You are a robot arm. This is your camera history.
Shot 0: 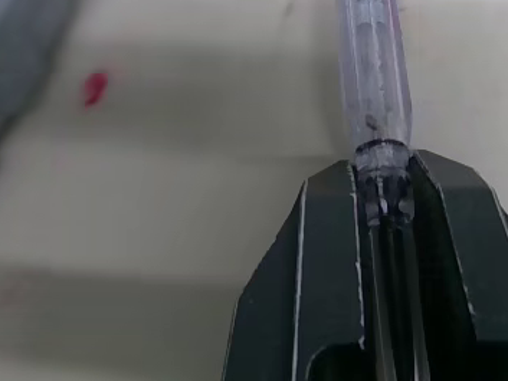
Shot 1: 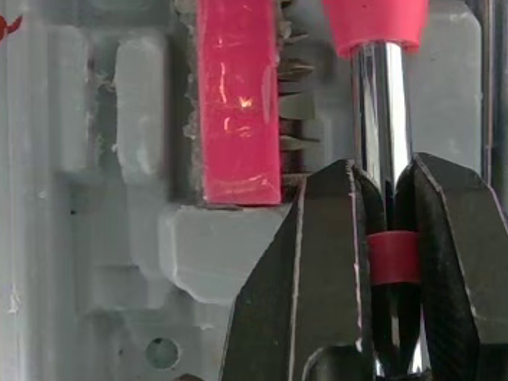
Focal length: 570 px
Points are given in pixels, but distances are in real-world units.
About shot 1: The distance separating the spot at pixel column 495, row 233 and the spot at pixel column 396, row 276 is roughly 2 centimetres.
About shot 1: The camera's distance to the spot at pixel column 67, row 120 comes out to 12 centimetres.
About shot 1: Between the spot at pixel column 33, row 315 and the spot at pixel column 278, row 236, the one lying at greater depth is the spot at pixel column 33, row 315.
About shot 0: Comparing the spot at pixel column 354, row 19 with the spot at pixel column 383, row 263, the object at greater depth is the spot at pixel column 354, row 19.
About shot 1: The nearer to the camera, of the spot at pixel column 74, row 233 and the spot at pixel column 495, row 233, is the spot at pixel column 495, row 233.
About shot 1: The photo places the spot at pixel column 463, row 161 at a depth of 12 centimetres.
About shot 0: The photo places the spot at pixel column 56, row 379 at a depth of 10 centimetres.
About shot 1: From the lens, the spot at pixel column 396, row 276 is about 8 centimetres away.
